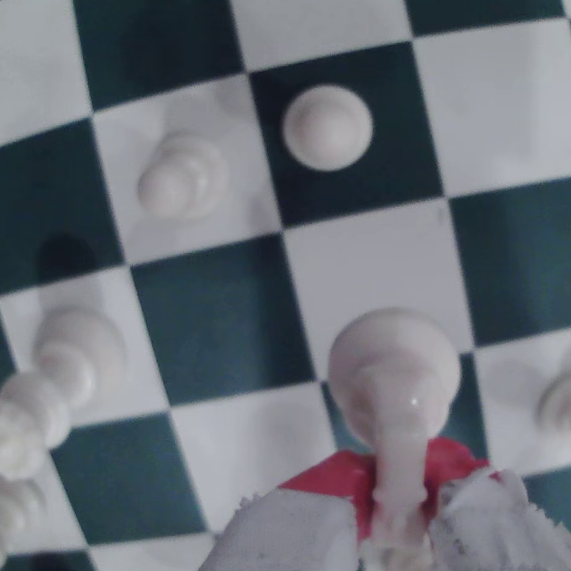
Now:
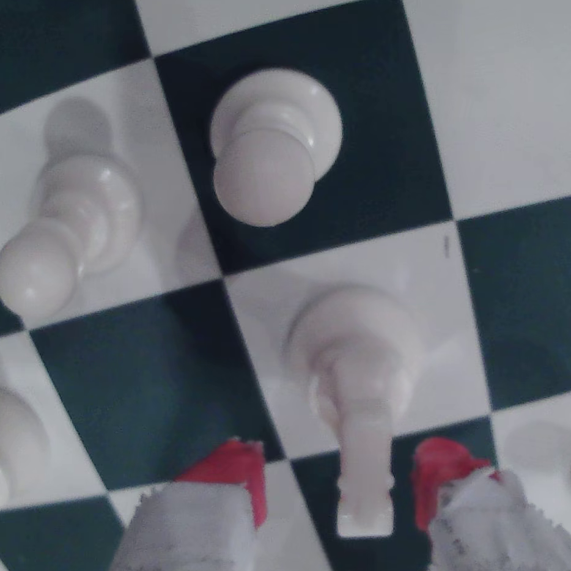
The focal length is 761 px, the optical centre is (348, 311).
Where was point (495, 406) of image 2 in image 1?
[477, 343]
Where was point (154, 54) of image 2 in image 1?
[248, 70]
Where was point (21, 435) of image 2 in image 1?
[110, 351]
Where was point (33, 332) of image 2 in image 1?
[133, 267]
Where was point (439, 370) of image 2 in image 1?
[434, 312]
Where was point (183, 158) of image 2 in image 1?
[262, 143]
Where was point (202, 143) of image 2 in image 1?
[276, 133]
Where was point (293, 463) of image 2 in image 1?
[323, 384]
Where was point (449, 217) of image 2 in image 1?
[442, 195]
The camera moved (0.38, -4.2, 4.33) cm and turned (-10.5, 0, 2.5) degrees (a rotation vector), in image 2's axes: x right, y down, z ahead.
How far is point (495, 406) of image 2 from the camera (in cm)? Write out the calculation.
Match in image 1: (477, 343)
Lens distortion: small
With the camera's turn undone = (477, 343) rotated by (10.5, 0, -2.5) degrees = (476, 197)
Shift in y = 197 - 406 = -209 px
Pixels from centre = 197 - 311 = -114 px
Depth = (focal length * move down - pixels from centre * move ahead) / shift = (761 * (-4.2) - (-114) * 4.33) / (-209) = (-3196.2 - (-493.62)) / (-209) = -2702.58 / (-209) = 12.9 cm
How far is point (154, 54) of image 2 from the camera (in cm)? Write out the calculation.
Match in image 1: (248, 70)
Lens distortion: too large to triangulate
Depth by eye: about 10.1 cm
